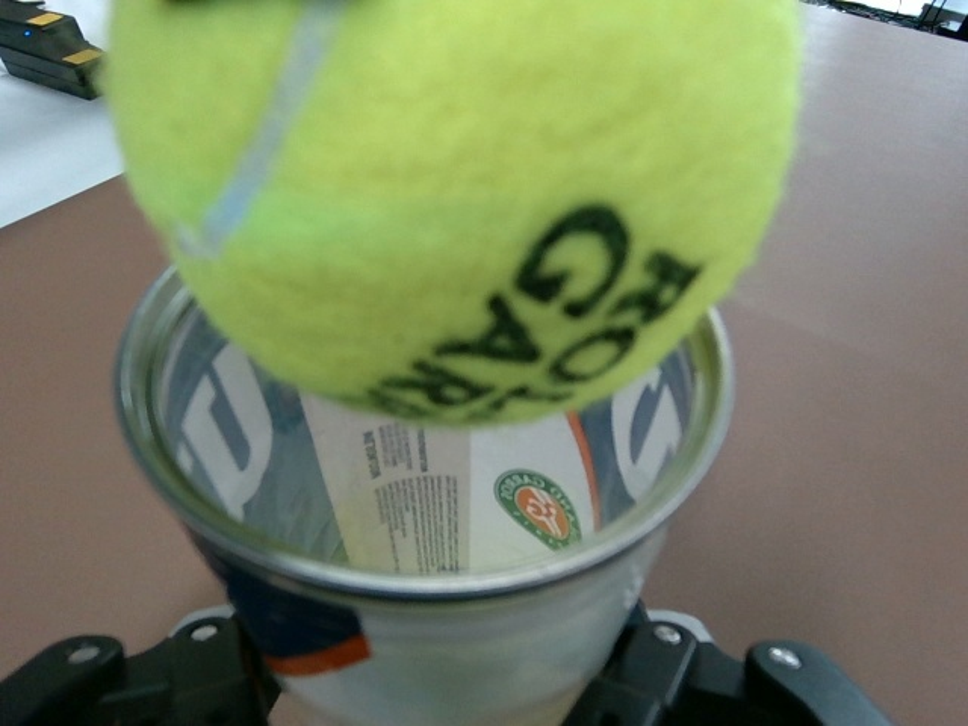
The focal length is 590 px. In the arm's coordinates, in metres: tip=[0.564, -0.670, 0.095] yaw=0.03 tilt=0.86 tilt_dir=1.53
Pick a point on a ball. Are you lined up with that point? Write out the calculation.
Ball: pixel (454, 197)
Where the gripper would land if lowered straight down: (447, 690)
Offset right in the image: about -0.002 m
Offset up in the image: about -0.018 m, after correcting for the viewing angle (in raw pixels, the point is above the landing spot)
Image right, in the arm's axes = (cos(yaw), sin(yaw)) = (cos(0.03), sin(0.03)) = (1.000, 0.030)
Image up, in the arm's axes = (-sin(yaw), cos(yaw)) = (-0.030, 1.000)
Move = offset right * image right + offset up * image up = -0.002 * (1.000, 0.030) + (-0.018) * (-0.030, 1.000) = (-0.001, -0.018) m
New position = tip + move = (0.564, -0.670) + (-0.001, -0.018) = (0.563, -0.688) m
Length of the move = sqrt((-0.001)^2 + (-0.018)^2) = 0.018 m
Lined up (within 0.02 m)? 0.018 < 0.02, so yes
